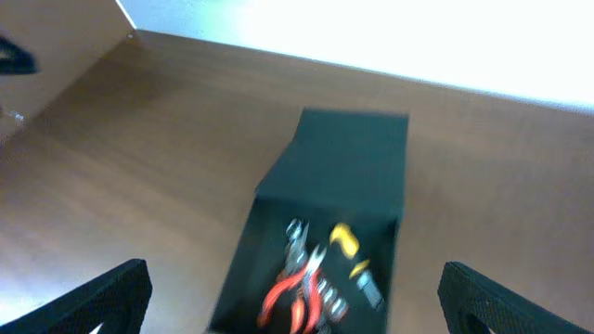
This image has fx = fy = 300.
**Question:** Which direction, up or down in its own view, must the hand go to point right at the red pliers seen at (306, 276)? Tell me briefly.
**Answer:** Down, in its own frame.

**Question:** Would the hand remain short of the red pliers seen at (306, 276) following a 10 centimeters forward move along its axis?
**Answer:** yes

**Question:** Distance from the jaw tips to the yellow-black screwdriver seen at (341, 236) along the approach axis? Tell me briefly.
**Answer:** 27.0 centimeters forward.

